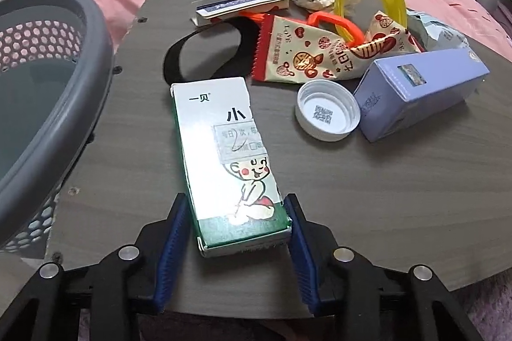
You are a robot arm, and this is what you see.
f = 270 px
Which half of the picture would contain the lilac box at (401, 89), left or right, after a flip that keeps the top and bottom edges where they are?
left
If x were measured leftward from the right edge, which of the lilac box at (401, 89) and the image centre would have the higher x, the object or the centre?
the centre
